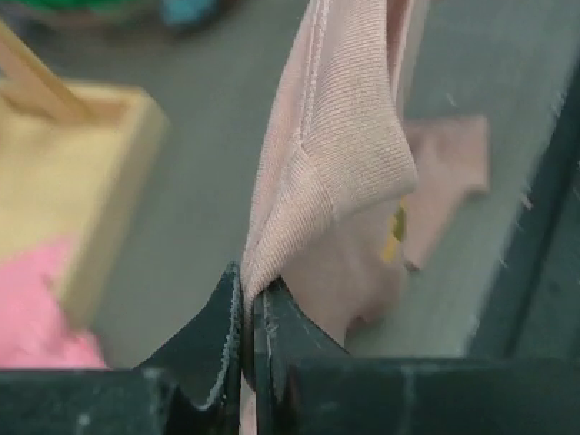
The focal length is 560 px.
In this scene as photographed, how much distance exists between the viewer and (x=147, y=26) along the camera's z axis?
2.285 feet

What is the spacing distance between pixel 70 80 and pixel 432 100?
452 mm

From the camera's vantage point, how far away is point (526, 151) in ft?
1.747

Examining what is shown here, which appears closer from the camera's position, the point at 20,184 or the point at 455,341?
the point at 455,341

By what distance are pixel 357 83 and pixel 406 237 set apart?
1.279 ft

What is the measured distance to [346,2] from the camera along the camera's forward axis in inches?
5.07

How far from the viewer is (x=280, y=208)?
13.3cm

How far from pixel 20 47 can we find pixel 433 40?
1.404ft

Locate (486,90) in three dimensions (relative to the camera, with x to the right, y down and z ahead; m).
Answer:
(0.197, -0.128, 0.567)

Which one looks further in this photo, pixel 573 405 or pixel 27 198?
pixel 27 198

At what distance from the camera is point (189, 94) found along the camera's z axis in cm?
65.2

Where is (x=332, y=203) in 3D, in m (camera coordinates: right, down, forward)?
(0.010, -0.003, 0.135)

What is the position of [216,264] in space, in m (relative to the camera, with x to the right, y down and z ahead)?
(-0.073, 0.047, 0.556)

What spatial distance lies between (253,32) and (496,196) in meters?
0.342

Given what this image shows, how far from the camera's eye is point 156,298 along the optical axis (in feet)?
1.826

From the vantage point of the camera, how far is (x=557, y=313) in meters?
0.470

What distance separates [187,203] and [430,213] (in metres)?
0.249

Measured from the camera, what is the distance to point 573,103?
0.545 meters

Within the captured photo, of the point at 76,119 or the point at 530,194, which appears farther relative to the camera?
the point at 76,119

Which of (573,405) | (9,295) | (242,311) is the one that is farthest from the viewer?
(9,295)

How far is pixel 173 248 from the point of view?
1.884ft

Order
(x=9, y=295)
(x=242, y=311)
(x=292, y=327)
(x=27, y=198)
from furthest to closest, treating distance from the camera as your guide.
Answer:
(x=27, y=198) → (x=9, y=295) → (x=242, y=311) → (x=292, y=327)

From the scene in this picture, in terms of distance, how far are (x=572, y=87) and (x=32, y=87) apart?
0.560 meters
